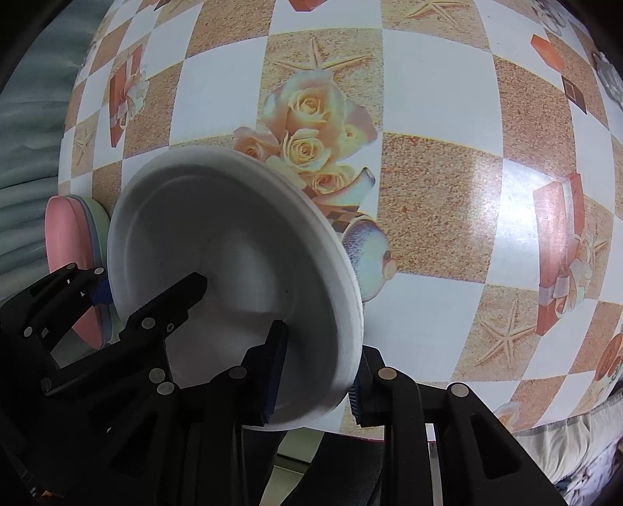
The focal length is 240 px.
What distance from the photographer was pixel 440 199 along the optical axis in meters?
0.11

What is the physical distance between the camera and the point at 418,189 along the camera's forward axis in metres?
0.11

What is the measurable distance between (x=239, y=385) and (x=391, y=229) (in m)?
0.10

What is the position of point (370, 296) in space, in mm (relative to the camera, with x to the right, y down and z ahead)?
(34, 19, 135)

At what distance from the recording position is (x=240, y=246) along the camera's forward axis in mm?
126

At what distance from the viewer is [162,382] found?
2.63 inches

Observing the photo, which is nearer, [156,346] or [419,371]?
[156,346]

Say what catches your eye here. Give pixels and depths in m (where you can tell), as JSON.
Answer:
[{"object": "bowl", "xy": [233, 272], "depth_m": 0.132}, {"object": "plates", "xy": [65, 241]}]

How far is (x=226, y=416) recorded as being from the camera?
5.5 cm

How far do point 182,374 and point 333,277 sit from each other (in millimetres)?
114

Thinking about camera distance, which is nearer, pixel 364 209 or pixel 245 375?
pixel 245 375

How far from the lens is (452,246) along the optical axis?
11.6 cm

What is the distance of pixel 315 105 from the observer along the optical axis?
4.47 inches

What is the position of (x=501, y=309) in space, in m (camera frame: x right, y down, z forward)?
(0.119, 0.029, 0.115)

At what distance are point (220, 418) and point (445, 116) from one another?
162mm

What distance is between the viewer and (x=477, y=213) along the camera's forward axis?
0.11 meters

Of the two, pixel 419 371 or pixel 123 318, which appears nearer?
pixel 123 318

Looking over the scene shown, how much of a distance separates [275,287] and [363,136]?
9.4 centimetres
